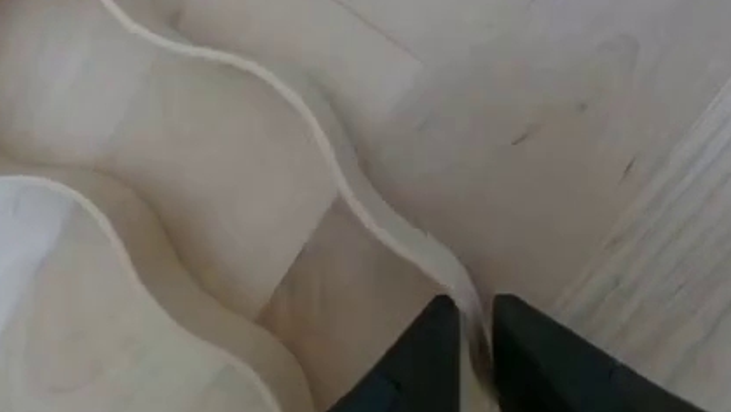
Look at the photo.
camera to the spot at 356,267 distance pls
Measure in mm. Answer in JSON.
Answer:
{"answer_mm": 107}
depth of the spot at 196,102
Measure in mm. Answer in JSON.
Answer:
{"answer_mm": 110}
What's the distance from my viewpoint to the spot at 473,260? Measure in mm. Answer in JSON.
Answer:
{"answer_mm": 104}
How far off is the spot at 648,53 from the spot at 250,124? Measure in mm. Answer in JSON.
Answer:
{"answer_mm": 72}
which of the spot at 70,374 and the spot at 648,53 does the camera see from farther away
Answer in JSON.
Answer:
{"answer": "spot at 70,374"}
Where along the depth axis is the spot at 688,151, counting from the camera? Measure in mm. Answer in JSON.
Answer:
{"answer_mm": 93}
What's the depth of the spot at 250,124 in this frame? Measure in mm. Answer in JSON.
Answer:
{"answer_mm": 108}
